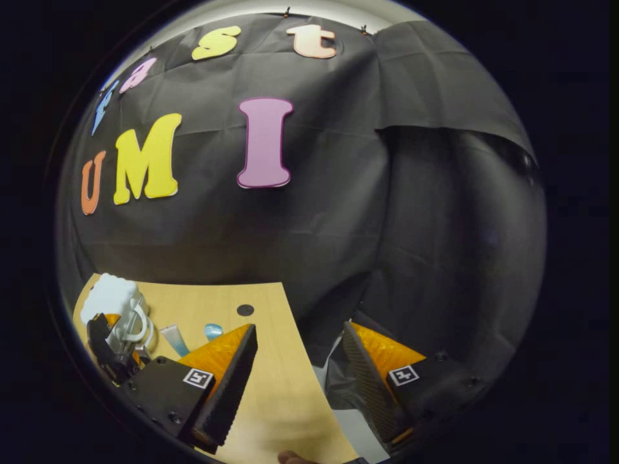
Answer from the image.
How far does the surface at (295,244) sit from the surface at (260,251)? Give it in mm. 133 millimeters.
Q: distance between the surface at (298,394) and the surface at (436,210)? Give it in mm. 720 millimeters.
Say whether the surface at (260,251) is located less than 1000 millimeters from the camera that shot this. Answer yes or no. Yes.
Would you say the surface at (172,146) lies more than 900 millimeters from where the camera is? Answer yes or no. No.
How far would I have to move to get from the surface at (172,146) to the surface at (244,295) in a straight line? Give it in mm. 658 millimeters.
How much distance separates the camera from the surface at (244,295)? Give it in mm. 712 millimeters.
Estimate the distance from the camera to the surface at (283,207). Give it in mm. 731 millimeters.
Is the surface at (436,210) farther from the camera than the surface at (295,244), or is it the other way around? The surface at (295,244).
